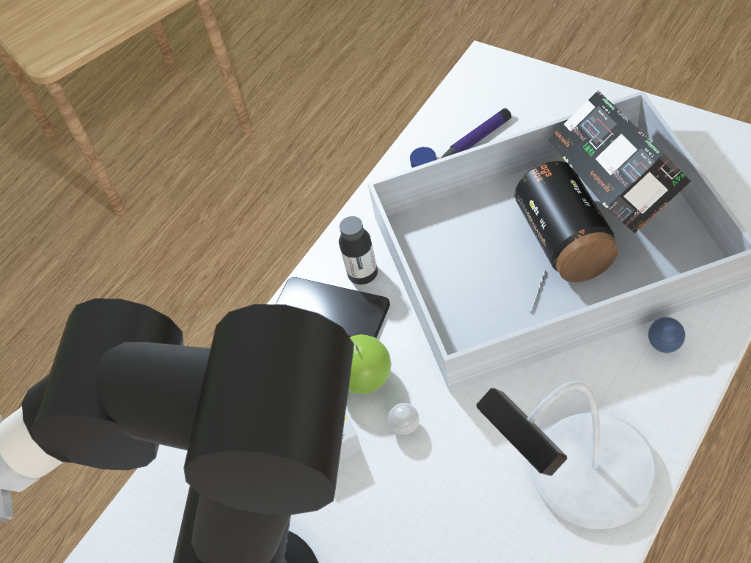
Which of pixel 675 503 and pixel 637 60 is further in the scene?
pixel 637 60

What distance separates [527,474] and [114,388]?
0.52 metres

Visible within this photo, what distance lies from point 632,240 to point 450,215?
0.25m

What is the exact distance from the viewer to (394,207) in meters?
1.36

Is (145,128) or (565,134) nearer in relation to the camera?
(565,134)

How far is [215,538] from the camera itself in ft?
2.76

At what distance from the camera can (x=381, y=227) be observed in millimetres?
1328

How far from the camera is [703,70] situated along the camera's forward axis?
240.3cm

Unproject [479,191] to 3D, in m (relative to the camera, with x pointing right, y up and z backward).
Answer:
(0.145, 0.126, -1.373)

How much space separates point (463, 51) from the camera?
256.0cm

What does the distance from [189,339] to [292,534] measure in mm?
1114

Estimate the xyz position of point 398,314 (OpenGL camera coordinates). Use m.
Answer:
(0.030, -0.043, -1.274)

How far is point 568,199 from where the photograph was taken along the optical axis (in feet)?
4.04

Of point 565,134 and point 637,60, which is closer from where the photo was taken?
point 565,134

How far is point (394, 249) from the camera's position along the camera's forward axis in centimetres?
125.8

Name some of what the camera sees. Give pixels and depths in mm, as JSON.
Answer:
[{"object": "bottle", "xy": [357, 251], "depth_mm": 1253}, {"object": "jar", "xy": [566, 221], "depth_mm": 1215}]

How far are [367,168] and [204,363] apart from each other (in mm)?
1673

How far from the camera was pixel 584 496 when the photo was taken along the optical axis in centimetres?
107.7
